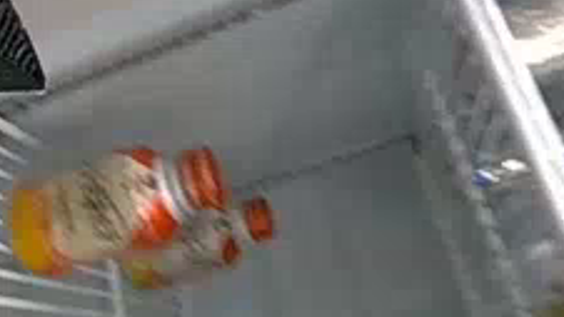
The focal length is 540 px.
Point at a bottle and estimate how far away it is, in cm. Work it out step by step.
Location: (106, 210)
Edges: (14, 235), (220, 176)
Size in the image = √((220 - 14)² + (235 - 176)²) = 214 px
True size ≈ 12.7 cm
Distance from the camera = focal length × true size / size in the image = 540 × 12.7 / 214 = 32.0 cm
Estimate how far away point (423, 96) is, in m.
0.434
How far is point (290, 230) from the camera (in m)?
0.586
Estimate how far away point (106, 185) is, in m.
0.308
